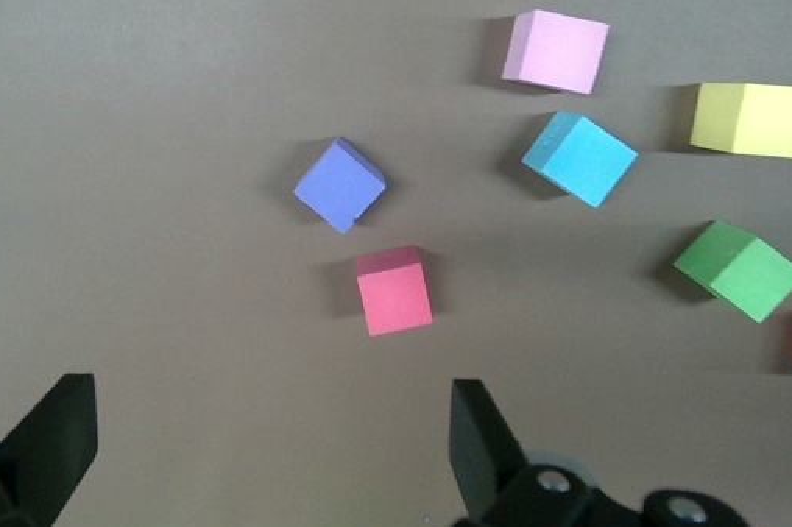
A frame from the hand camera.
- If the pinkish-red block at (388, 276) were knocked directly away from the purple block at (554, 50), would it slide toward the left or right edge of the picture?
A) left
B) right
- A
- If the pinkish-red block at (388, 276) drifted to the right in the image and the purple block at (554, 50) didn't move, would the two get closer horizontally?
A) yes
B) no
- A
